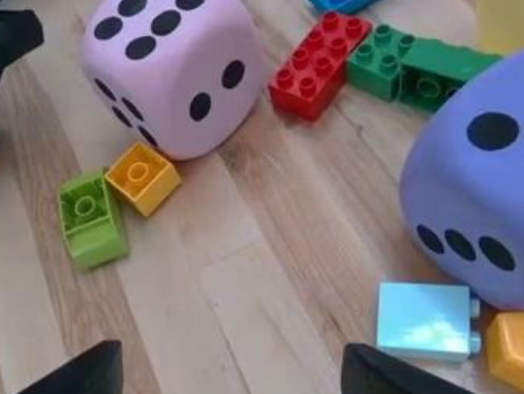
If I'm facing the camera, should I look to my right or left of the pink die at pixel column 177, row 73 to find the small light-blue block at pixel column 425, row 311?
Answer:
left
If this photo were rotated 180 degrees, would the small light-blue block at pixel column 425, row 311 end up to the right or left of the pink die at pixel column 177, row 73?
Answer:
left
Which sideways nudge to the green block at pixel column 88, row 208 is the risky one with the red block at pixel column 309, row 81 nearby, left or right from the camera's view?
Answer:
right
Cropping away the lower part of the picture bit by bit, which of the red block at pixel column 309, row 81 or the green block at pixel column 88, row 208 is the last to remain?
Answer:
the red block
Which way should the green block at pixel column 88, row 208 be pushed to move it toward the middle of the photo, left or right?
Answer:
right
